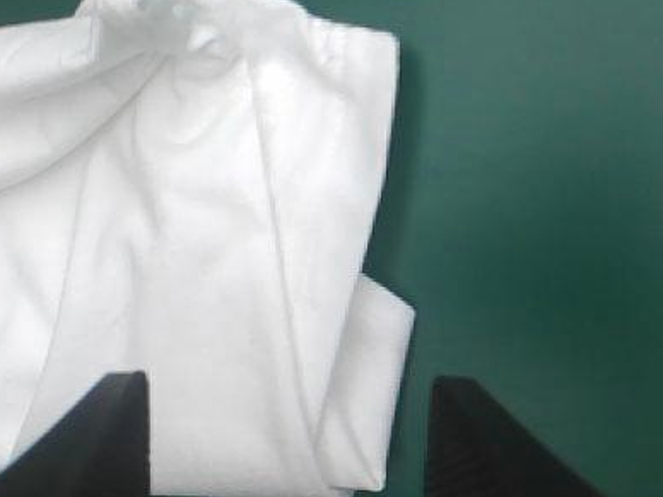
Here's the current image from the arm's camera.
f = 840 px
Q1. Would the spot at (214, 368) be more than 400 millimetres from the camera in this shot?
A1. No

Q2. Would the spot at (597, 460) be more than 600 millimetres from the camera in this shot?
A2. No

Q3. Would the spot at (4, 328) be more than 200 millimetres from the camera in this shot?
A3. Yes

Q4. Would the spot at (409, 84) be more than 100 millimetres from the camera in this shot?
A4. Yes

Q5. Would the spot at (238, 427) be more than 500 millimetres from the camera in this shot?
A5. No

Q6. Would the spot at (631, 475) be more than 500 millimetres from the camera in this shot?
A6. No

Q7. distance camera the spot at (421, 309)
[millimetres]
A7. The spot at (421, 309) sits about 246 millimetres away.

